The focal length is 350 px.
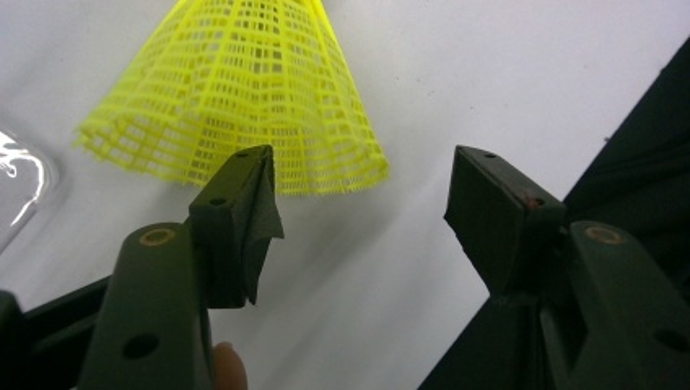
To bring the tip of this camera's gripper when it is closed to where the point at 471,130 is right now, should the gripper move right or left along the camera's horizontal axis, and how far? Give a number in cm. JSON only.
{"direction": "right", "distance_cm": 4.1}

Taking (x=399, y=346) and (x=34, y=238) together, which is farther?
(x=399, y=346)

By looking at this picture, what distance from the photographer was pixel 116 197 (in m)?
0.10

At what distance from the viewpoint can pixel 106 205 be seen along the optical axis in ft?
0.34

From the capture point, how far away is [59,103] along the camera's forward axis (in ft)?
0.32

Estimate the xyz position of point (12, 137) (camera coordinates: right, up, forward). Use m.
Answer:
(-0.091, 0.016, 0.096)

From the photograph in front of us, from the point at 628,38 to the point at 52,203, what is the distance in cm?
20.9

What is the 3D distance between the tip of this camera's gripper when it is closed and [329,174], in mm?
11

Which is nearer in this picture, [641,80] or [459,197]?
[459,197]

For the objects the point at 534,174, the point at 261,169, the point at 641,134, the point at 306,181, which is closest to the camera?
the point at 261,169

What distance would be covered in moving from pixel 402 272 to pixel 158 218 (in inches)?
3.30

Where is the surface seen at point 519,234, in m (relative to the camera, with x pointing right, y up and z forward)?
(0.037, -0.008, 0.074)

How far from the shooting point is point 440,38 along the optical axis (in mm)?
121

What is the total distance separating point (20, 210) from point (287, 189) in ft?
0.25

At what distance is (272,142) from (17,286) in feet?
0.28

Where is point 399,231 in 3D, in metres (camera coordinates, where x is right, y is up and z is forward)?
(0.019, -0.013, 0.127)

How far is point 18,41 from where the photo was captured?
0.308ft

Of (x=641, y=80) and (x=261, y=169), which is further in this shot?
(x=641, y=80)

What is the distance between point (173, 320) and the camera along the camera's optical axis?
52 millimetres

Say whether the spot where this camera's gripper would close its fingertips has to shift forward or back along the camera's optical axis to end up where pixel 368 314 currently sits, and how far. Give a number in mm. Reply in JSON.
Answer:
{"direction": "forward", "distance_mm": 21}

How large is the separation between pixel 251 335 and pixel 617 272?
104mm

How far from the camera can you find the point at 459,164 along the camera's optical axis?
97 millimetres

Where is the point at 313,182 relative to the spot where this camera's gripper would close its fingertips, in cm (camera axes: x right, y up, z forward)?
(-1.5, -0.1, 0.6)

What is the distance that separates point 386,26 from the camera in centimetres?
11.6

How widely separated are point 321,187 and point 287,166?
0.042ft

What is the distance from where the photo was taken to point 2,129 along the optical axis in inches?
3.77

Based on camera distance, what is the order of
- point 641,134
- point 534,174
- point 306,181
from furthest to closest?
point 641,134 > point 534,174 > point 306,181
